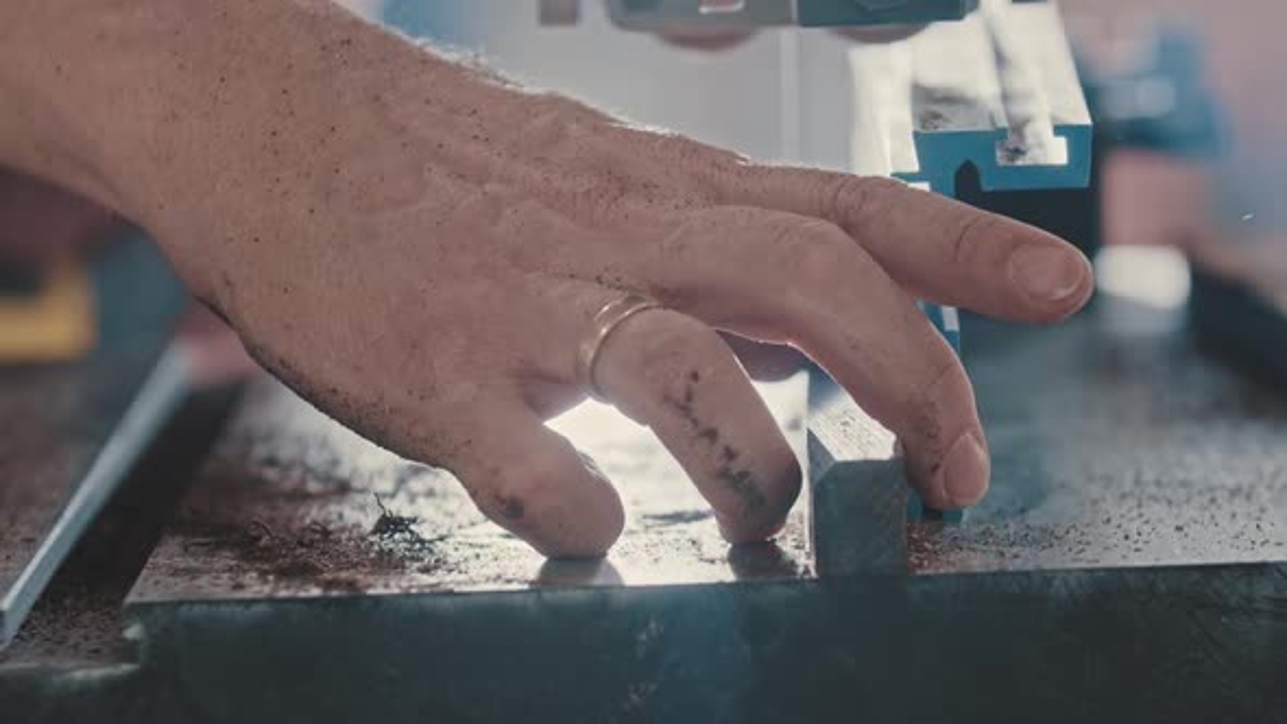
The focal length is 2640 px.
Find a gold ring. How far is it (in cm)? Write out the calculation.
Location: (603, 334)
Endpoints: (581, 384), (631, 295)
Apparent size = sqrt((631 - 581)^2 + (384 - 295)^2) = 102 px
Physical size: about 2.1 cm
Depth = focal length * physical size / apparent size = 2640 * 2.1 / 102 = 54.4 cm
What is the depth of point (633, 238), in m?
0.56
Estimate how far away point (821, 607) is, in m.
0.52
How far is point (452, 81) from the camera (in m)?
0.61
